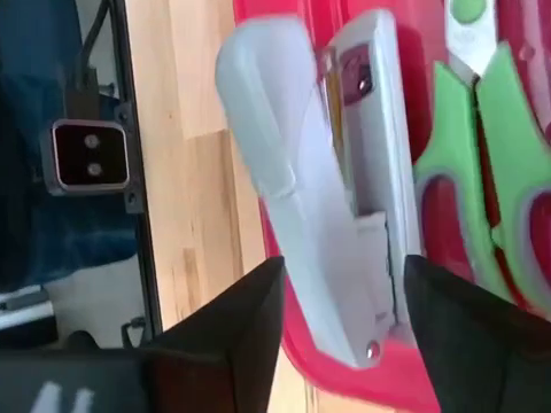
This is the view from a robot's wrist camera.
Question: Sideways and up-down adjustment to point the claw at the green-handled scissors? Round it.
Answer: right 6cm, up 3cm

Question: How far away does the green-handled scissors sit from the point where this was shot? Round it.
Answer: around 12cm

